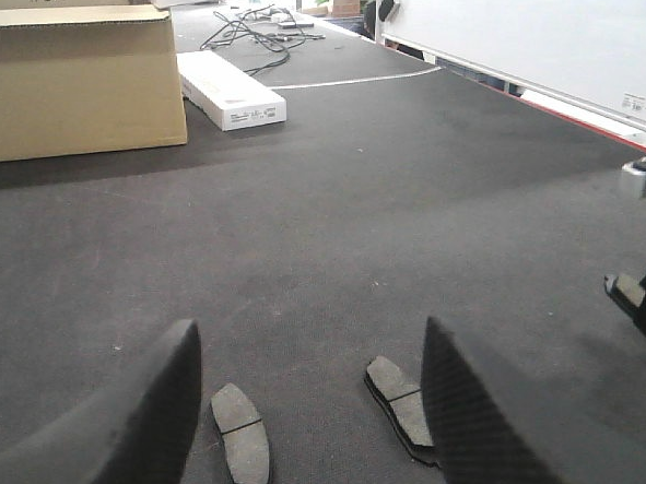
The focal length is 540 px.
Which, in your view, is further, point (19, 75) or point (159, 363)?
point (19, 75)

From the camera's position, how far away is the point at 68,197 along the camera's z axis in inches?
32.61

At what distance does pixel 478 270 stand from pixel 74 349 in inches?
17.55

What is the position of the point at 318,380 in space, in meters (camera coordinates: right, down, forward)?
(-0.004, 0.125, 0.492)

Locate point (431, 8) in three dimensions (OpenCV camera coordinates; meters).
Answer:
(0.327, -0.709, 1.622)

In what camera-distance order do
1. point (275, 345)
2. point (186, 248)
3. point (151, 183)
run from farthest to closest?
1. point (151, 183)
2. point (186, 248)
3. point (275, 345)

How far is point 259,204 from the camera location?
79.9cm

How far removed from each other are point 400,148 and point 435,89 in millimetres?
433

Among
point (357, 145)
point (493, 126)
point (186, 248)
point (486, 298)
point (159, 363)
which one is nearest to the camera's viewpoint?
point (159, 363)

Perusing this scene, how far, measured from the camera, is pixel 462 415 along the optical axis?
0.101 metres

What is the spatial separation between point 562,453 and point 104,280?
62.5 cm

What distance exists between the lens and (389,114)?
46.74 inches

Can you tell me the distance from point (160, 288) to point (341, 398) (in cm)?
25.8

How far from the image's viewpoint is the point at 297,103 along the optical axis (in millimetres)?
1263

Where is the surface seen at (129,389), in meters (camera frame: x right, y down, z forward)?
(-0.033, 0.025, 0.093)

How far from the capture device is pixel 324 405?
1.535ft

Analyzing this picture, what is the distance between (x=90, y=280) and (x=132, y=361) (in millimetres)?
168

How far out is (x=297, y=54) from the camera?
1.761 m

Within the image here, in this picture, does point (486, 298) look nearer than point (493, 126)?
Yes

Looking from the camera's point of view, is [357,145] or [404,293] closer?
[404,293]

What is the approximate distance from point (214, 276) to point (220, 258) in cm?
4.0

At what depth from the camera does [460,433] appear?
102mm

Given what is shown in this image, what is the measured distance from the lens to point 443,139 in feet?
3.418
